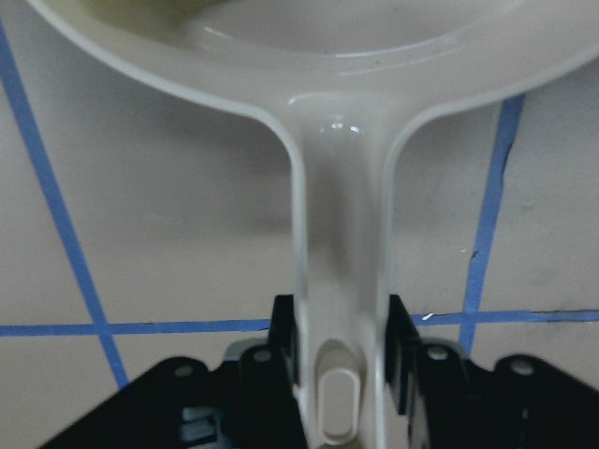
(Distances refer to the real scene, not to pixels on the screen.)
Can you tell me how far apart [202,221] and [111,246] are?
57 millimetres

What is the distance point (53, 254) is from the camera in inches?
9.93

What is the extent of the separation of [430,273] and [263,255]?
3.86 inches

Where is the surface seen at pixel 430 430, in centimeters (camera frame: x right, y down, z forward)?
(2.4, 3.9, 8.2)

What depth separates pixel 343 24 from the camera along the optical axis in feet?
0.587

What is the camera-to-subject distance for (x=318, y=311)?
0.535 feet

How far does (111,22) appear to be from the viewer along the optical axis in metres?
0.150

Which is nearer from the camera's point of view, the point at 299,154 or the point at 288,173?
the point at 299,154

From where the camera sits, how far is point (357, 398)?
152 mm

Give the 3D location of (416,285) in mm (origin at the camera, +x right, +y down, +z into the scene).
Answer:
(67, 37, 258)

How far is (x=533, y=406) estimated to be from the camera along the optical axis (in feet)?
0.305

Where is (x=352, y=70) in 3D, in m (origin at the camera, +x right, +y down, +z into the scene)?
(0.020, -0.063, 0.177)

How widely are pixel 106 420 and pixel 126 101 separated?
0.168 m

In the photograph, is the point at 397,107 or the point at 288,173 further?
the point at 288,173

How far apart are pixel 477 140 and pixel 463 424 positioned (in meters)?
0.168

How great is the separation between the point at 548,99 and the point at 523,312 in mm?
131

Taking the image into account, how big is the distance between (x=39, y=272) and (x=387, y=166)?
0.220 meters

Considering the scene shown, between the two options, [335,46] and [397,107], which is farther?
[335,46]

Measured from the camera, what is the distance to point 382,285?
151mm

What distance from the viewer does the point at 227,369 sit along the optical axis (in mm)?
105

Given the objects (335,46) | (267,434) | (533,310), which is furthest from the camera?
(533,310)

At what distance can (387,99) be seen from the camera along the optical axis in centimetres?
15.7

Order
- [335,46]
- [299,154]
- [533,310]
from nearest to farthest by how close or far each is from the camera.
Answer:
1. [299,154]
2. [335,46]
3. [533,310]
